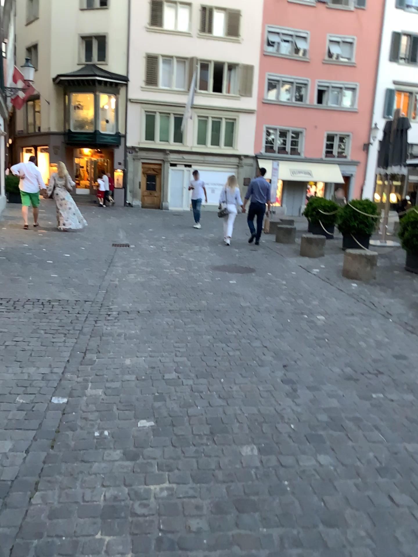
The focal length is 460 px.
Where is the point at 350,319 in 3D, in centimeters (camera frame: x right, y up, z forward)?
(151, -50, 489)

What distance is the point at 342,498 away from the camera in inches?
79.1

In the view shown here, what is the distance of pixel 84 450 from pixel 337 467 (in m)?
1.24

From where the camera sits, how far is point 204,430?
8.20ft

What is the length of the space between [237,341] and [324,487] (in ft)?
6.44

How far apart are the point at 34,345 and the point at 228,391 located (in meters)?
1.64

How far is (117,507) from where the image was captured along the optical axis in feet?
6.20

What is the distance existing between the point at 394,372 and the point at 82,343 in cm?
245

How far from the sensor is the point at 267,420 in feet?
8.69

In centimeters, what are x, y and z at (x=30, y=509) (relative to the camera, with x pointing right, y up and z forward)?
(-72, -96, 187)

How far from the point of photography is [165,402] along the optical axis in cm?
282

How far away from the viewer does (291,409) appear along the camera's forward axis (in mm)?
2797

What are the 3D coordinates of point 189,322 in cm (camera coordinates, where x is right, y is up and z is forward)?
(-18, -48, 448)

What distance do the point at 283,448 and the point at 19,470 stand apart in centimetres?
128

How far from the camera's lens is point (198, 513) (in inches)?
73.5

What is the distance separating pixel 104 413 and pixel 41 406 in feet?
1.26

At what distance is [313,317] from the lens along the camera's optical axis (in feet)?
16.0

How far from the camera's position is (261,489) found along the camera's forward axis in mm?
2035
